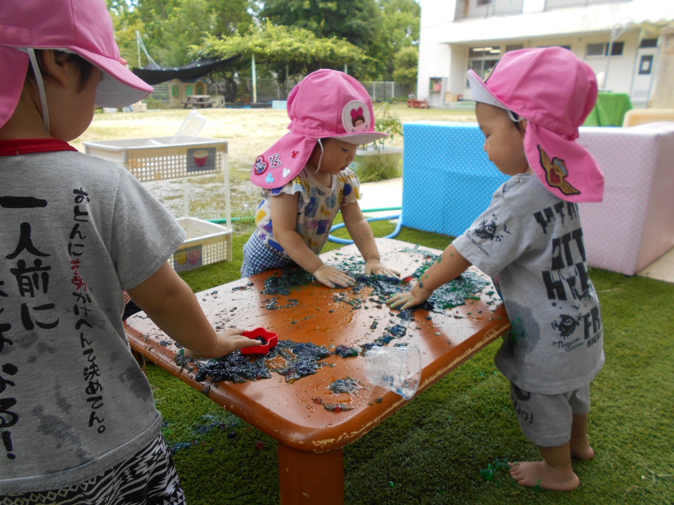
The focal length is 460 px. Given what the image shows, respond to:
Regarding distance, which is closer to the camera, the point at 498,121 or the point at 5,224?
the point at 5,224

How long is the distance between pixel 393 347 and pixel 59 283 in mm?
686

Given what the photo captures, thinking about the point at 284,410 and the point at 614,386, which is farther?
the point at 614,386

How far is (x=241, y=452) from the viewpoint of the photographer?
1.53 meters

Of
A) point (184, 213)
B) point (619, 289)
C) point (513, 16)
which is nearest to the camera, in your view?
point (619, 289)

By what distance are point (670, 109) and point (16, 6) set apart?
18.7 ft

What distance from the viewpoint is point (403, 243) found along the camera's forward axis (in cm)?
196

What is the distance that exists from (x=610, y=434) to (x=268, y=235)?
1399 mm

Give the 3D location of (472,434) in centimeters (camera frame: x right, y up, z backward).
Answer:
(48, -64, -163)

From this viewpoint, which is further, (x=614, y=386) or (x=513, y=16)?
(x=513, y=16)

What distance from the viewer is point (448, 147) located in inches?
140

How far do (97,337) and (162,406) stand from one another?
117cm

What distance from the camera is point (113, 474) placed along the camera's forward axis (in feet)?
2.40

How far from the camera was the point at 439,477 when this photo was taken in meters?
1.43

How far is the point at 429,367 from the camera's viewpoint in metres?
1.00

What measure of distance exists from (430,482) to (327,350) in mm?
677

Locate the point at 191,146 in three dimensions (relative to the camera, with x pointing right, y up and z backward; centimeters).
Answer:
(-87, 64, -279)

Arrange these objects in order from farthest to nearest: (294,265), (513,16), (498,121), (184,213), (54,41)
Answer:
(513,16)
(184,213)
(294,265)
(498,121)
(54,41)

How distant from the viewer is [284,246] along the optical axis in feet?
5.07

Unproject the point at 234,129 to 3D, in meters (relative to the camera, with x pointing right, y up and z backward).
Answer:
(-1.83, 2.21, -8.34)

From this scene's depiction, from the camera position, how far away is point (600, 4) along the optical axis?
14836 millimetres

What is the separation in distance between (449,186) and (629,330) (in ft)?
5.63

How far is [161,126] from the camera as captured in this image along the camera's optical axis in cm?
731
